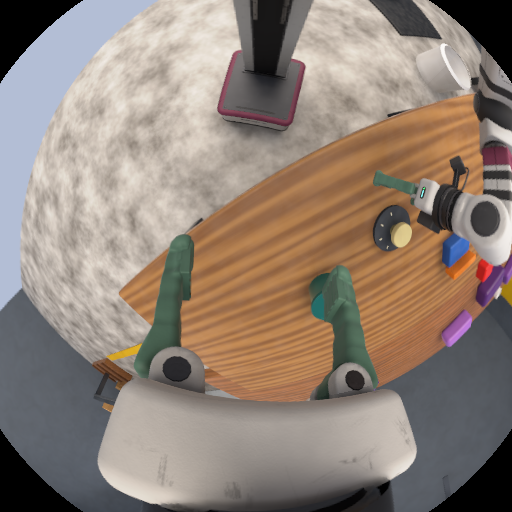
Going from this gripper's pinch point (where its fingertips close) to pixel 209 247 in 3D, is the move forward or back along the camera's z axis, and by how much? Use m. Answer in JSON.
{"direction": "forward", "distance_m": 0.314}

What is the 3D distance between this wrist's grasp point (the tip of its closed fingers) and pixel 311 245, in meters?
0.34

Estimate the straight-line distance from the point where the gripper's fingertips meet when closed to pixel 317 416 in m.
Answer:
0.11

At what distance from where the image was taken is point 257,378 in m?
0.79

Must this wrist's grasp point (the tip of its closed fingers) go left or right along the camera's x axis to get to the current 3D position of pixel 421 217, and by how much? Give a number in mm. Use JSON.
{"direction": "right", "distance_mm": 254}

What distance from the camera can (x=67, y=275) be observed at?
1.54m

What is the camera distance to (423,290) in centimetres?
52.7

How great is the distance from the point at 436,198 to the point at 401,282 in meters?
0.46

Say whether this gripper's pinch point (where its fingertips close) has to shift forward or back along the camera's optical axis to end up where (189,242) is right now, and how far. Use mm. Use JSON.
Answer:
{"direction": "back", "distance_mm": 20}

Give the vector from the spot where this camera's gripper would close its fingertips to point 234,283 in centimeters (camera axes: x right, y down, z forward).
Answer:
(-6.4, 6.7, 36.6)

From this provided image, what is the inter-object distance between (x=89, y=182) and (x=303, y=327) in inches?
73.37

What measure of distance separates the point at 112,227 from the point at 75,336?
3.45 m

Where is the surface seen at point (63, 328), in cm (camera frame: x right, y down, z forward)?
(-428.7, 161.5, 230.6)

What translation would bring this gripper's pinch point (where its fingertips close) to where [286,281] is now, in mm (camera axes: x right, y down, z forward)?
(77, 61, 361)

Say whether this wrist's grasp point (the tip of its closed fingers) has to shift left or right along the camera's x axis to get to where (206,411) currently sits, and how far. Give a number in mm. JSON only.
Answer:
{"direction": "left", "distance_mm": 16}

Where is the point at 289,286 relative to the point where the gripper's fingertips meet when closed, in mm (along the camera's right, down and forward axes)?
(87, 77, 369)

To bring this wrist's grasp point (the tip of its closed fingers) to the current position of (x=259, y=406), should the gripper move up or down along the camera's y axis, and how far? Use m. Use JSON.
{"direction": "down", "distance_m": 0.029}

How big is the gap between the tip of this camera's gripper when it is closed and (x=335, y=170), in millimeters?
340

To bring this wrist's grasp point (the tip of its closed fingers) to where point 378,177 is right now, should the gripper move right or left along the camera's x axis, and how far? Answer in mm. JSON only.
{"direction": "right", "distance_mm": 214}

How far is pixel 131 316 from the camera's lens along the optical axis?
177.9 centimetres
